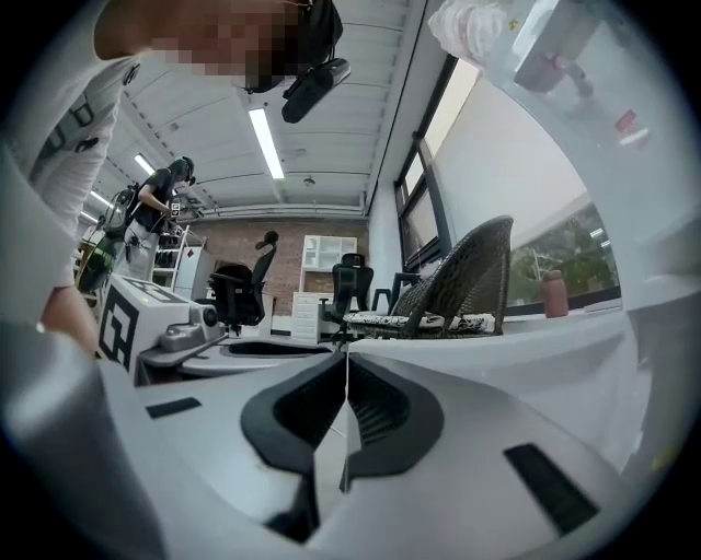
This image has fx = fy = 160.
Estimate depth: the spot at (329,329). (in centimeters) The spot at (329,329) appears at a camera distance of 279 centimetres.
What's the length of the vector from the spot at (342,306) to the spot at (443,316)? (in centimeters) The direct distance between the spot at (342,306) and the spot at (443,316) works out to 160 centimetres.
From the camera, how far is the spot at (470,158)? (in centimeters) The spot at (470,158) sits 94 centimetres from the camera.
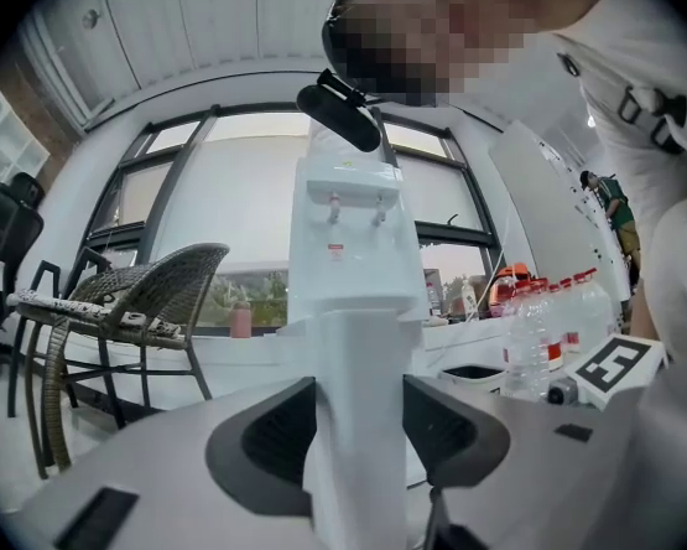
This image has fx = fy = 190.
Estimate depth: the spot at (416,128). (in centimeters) The spot at (416,128) appears at a camera distance of 176 centimetres.
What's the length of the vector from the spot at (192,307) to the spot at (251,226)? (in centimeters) The direct distance between the spot at (192,307) and the spot at (251,226) works out to 81 centimetres.
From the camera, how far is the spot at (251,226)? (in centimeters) The spot at (251,226) sits 112 centimetres from the camera.
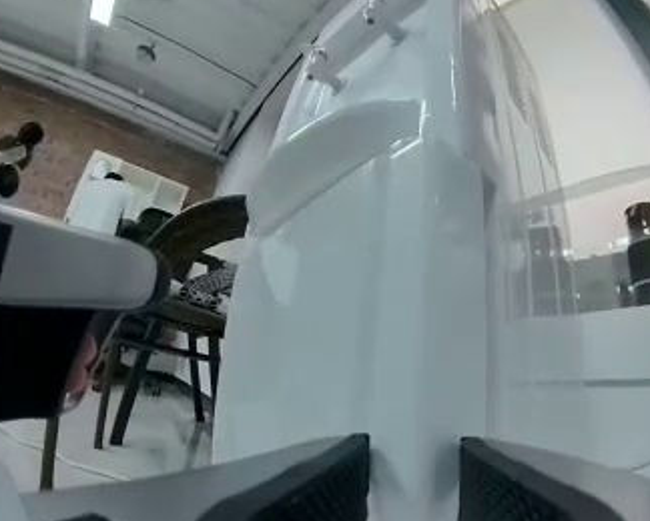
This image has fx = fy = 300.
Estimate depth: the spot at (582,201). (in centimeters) The spot at (582,201) appears at a camera distance of 60 centimetres.
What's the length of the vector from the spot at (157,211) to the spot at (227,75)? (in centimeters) The direct distance between the spot at (157,211) and the spot at (227,75) works out to 180 centimetres.
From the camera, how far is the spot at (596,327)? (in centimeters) The spot at (596,327) sits 27 centimetres from the camera.
